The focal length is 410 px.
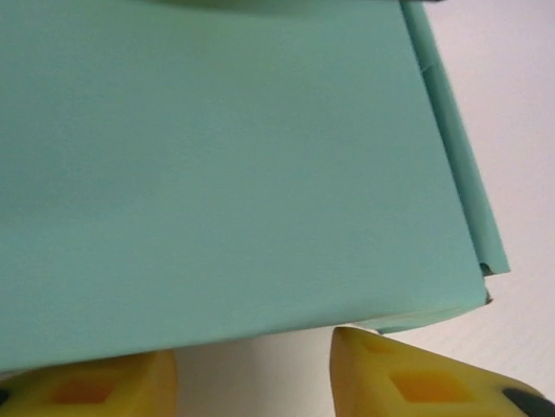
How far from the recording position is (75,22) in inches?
2.60

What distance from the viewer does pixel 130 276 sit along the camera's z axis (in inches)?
2.32

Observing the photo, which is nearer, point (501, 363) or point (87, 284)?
point (87, 284)

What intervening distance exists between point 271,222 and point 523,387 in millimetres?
49

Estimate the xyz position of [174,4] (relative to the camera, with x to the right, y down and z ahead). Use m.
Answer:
(-0.019, -0.038, 0.073)

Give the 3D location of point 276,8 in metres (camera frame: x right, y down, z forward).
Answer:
(0.000, -0.040, 0.080)

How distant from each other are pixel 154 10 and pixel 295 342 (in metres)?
0.091

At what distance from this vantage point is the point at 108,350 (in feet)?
0.183

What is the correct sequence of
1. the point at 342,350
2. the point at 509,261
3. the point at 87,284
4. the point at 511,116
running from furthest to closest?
the point at 511,116
the point at 509,261
the point at 342,350
the point at 87,284

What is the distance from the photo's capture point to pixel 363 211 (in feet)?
0.254

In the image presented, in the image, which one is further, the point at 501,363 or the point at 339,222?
the point at 501,363

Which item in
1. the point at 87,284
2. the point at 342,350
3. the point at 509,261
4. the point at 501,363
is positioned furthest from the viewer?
the point at 509,261

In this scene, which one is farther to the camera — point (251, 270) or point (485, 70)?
point (485, 70)

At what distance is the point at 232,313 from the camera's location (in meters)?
0.063

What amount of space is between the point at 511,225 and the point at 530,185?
39 mm

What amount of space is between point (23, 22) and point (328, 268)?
64 millimetres

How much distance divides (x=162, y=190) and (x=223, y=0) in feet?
0.132

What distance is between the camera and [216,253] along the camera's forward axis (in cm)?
6.5

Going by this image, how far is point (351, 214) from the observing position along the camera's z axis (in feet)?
0.251

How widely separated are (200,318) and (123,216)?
1.9cm

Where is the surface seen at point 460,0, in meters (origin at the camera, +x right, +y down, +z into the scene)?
(0.115, -0.131, 0.258)

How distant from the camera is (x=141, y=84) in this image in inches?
2.62

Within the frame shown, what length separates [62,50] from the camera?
64 mm
